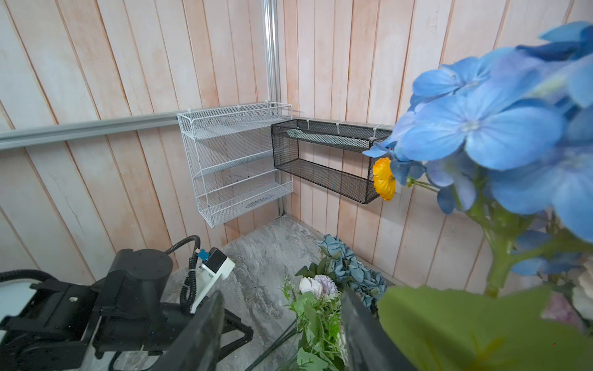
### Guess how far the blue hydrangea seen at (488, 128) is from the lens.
7.7 cm

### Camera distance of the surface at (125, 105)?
52.7 cm

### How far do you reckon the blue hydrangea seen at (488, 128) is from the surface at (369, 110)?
51.4 cm

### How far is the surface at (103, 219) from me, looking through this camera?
55.4 cm

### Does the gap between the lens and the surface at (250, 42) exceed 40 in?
no

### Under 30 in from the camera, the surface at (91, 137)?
yes

